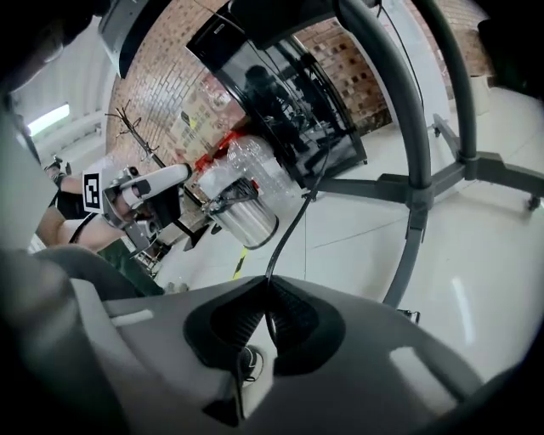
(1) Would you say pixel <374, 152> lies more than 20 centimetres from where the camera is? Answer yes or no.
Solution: yes
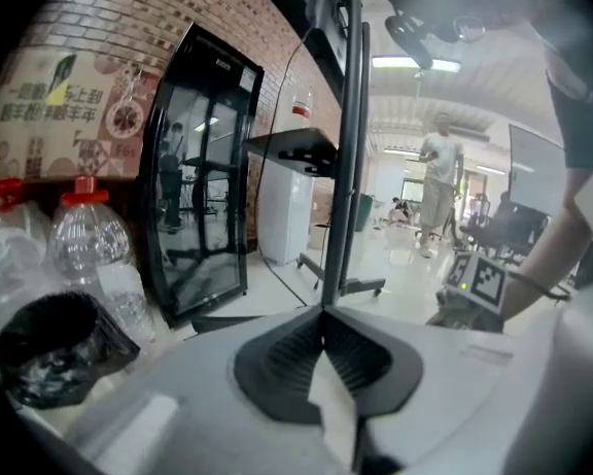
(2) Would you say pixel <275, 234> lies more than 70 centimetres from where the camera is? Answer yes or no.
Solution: yes
